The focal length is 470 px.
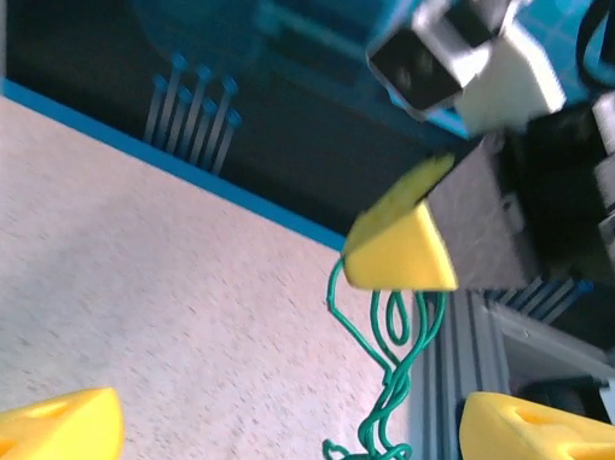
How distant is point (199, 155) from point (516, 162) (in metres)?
0.54

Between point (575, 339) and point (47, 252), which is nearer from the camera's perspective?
point (47, 252)

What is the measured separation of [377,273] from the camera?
182 mm

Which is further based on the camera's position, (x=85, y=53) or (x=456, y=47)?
(x=85, y=53)

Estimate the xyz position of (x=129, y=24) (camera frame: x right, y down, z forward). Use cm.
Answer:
(-22.7, -26.2, 59.3)

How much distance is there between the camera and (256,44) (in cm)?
57.4

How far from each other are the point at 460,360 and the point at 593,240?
43.9 cm

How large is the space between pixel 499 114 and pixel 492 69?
0.065 feet

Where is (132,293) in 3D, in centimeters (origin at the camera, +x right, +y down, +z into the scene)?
(-17.4, 6.4, 45.8)

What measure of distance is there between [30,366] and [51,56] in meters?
0.46

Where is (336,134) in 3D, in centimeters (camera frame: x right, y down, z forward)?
(3.7, -12.3, 61.6)

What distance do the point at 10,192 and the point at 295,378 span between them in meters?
0.36

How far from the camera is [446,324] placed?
2.026ft

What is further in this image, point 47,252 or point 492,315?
point 492,315

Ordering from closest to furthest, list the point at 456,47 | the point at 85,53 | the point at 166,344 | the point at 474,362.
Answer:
the point at 456,47 < the point at 166,344 < the point at 474,362 < the point at 85,53

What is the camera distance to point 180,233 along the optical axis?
1.807 feet

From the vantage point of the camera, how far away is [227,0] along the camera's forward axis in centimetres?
55.4

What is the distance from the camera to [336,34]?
551 millimetres

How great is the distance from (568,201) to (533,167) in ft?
0.07

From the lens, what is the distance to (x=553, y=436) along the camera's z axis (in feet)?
0.24

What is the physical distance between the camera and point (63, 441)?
0.229ft

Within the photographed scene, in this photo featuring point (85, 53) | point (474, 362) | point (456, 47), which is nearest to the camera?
point (456, 47)

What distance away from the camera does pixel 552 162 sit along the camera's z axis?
18.9cm
